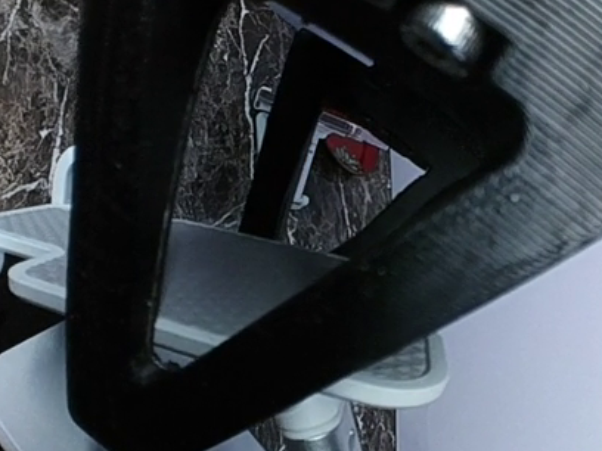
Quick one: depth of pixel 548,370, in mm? Looks like 580 mm.
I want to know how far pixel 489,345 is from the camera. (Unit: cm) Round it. It's roughly 64 cm from the lens.
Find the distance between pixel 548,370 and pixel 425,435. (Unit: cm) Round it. roughly 20 cm
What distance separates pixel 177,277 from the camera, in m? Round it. Looks like 0.08 m.
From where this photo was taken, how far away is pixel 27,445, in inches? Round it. Estimated at 3 in.
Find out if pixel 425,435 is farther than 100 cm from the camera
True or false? False
